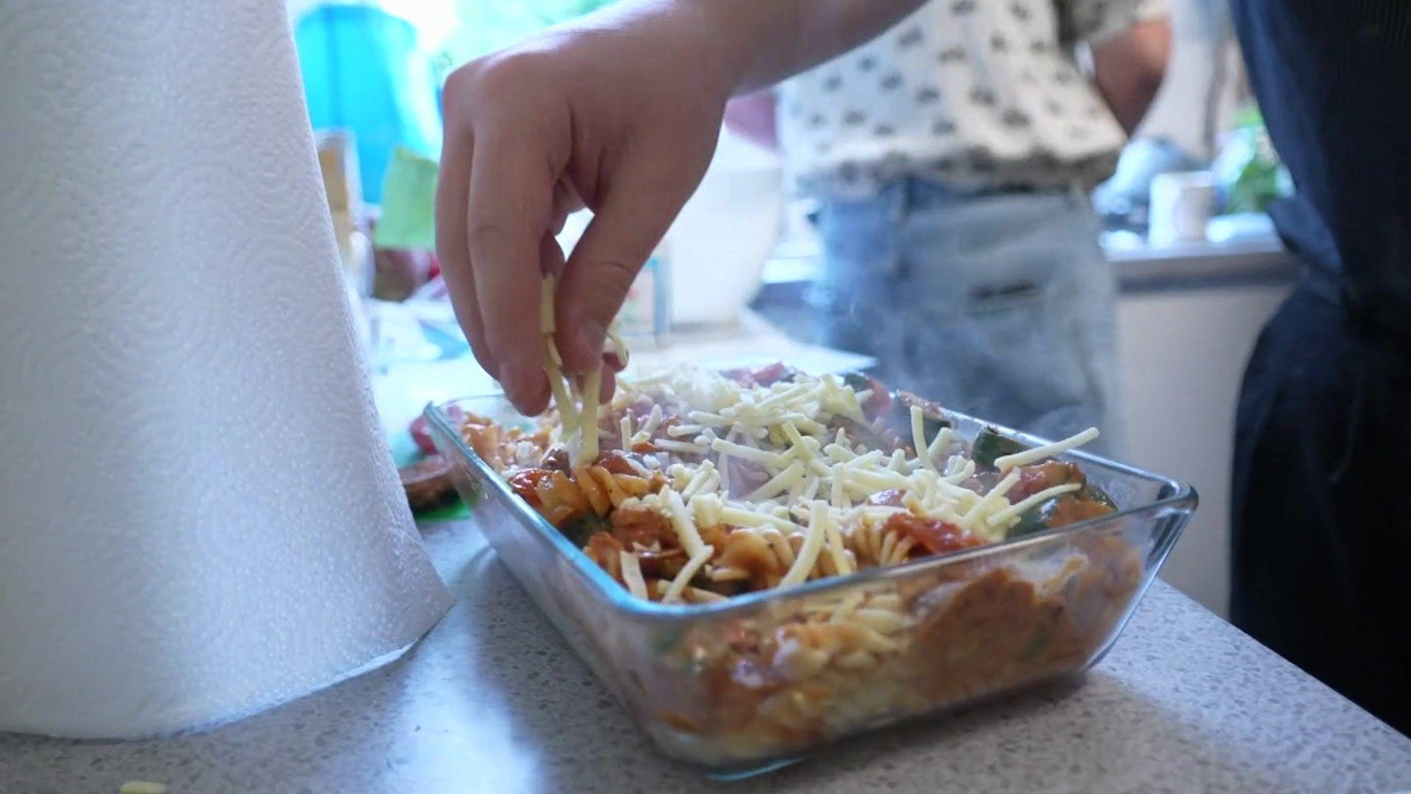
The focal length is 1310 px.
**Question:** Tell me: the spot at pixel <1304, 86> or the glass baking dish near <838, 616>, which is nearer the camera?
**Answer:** The glass baking dish near <838, 616>

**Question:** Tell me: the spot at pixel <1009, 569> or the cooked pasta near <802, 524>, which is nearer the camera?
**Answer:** The spot at pixel <1009, 569>

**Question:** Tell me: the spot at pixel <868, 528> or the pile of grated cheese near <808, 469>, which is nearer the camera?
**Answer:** The spot at pixel <868, 528>

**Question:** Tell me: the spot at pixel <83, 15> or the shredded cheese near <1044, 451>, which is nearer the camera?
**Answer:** The spot at pixel <83, 15>

